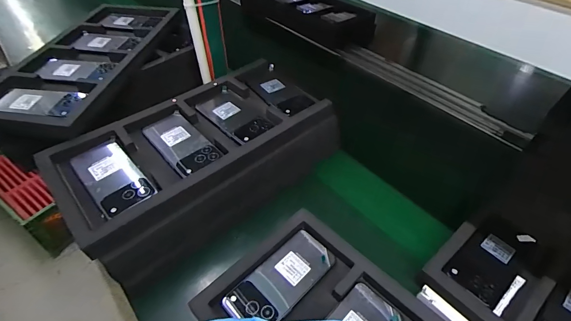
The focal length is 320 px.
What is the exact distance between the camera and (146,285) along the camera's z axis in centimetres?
51.7

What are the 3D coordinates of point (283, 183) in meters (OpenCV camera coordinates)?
(-0.004, 0.044, 0.616)

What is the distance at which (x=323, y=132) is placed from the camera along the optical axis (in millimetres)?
621

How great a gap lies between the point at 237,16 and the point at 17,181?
1813 mm

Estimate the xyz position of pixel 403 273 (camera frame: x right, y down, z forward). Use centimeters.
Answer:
(19.8, 19.1, 54.4)

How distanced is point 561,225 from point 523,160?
116 millimetres

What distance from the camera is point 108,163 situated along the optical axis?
0.564m

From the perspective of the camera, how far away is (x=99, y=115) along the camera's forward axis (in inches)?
28.07

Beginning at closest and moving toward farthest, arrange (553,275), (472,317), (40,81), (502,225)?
(472,317) < (553,275) < (502,225) < (40,81)

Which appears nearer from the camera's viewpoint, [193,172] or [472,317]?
[472,317]

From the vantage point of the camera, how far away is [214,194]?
531 millimetres

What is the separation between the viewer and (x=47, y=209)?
4.822ft

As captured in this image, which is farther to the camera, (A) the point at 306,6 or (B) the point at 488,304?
(A) the point at 306,6

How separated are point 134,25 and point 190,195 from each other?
866mm

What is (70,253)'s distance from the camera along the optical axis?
1498 millimetres

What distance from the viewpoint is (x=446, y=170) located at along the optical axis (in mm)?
785

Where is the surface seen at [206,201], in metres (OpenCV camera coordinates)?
(-0.129, 0.067, 0.524)

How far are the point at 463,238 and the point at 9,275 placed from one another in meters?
1.685

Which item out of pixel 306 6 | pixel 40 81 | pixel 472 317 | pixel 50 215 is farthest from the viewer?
pixel 50 215

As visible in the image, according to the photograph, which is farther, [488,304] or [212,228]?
[212,228]

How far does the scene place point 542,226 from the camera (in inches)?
20.48

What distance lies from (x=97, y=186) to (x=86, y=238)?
117mm

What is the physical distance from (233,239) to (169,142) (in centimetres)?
21.1
